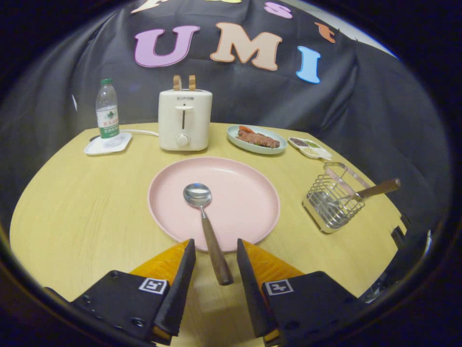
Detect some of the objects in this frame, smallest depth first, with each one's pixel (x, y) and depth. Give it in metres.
1. utensil with brown handle: [198, 195], 0.240 m
2. pink plate: [244, 205], 0.248 m
3. clear plastic water bottle: [106, 104], 0.259 m
4. white toaster: [184, 115], 0.296 m
5. small white tray: [95, 147], 0.315 m
6. steak: [259, 139], 0.421 m
7. light blue plate: [232, 131], 0.499 m
8. small white tray: [309, 149], 0.515 m

